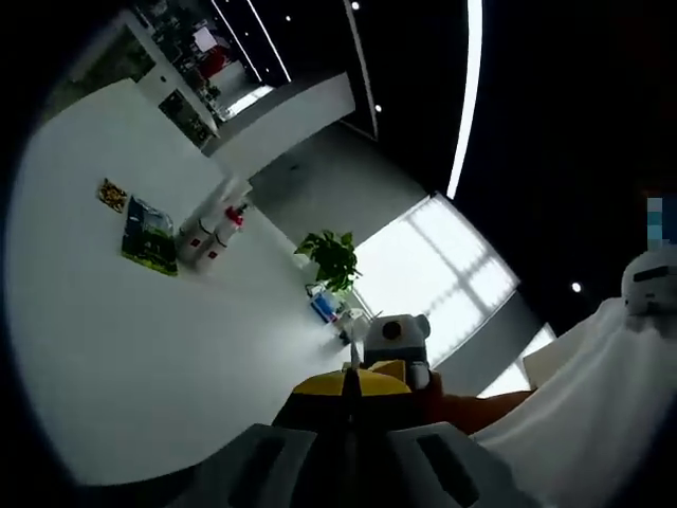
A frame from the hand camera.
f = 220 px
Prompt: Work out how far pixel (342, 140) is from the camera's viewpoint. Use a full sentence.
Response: Relative to the camera, pixel (342, 140) sits at a depth of 327 cm.

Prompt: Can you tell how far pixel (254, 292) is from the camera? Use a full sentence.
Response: The depth of pixel (254, 292) is 54 cm.

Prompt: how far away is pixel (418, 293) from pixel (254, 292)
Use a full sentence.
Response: The distance from pixel (254, 292) to pixel (418, 293) is 222 cm.

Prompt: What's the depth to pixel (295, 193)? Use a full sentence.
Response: The estimated depth of pixel (295, 193) from the camera is 306 cm.

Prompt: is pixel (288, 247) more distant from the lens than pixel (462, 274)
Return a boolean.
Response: False

